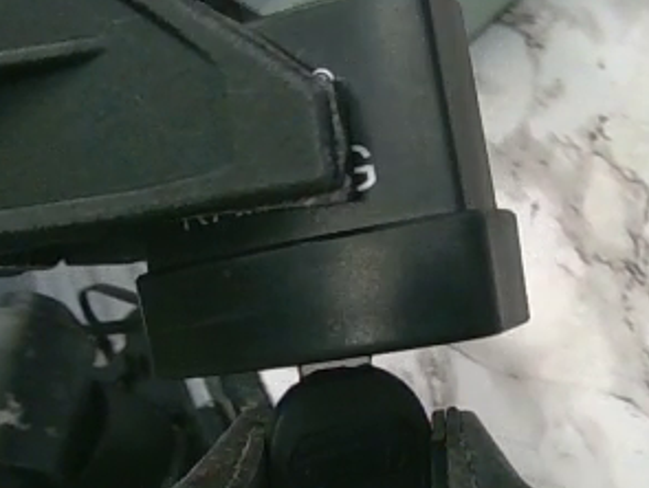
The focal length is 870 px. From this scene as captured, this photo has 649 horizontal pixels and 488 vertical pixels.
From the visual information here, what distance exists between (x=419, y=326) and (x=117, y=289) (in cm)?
46.0

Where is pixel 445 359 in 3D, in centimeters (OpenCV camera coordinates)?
(5.7, 5.5, 40.3)

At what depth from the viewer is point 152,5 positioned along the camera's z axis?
0.377ft

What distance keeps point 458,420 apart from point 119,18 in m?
0.07

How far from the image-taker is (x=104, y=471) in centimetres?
41.8

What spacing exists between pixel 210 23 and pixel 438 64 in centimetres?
2.9

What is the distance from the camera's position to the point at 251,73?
0.11 m

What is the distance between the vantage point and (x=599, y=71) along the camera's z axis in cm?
42.8

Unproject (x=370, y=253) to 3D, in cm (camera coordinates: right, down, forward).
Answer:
(0.6, 0.1, 11.5)

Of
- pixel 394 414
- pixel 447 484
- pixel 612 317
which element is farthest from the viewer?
pixel 612 317

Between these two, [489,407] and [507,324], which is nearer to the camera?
[507,324]

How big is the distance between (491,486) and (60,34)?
0.08 m

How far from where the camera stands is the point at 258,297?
0.398 ft

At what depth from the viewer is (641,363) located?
0.35 meters

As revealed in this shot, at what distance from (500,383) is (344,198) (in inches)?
11.20

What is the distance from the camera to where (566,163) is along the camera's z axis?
0.41 meters

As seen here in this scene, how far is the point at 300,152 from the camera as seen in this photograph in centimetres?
10.7

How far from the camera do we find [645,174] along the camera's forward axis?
1.268ft

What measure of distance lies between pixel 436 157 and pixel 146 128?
0.125 ft

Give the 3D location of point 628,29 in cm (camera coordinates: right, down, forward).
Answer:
(15.2, -10.7, 42.8)

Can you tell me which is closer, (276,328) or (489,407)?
(276,328)

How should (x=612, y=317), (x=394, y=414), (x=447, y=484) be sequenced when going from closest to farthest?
1. (x=447, y=484)
2. (x=394, y=414)
3. (x=612, y=317)

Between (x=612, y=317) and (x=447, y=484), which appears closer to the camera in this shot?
(x=447, y=484)
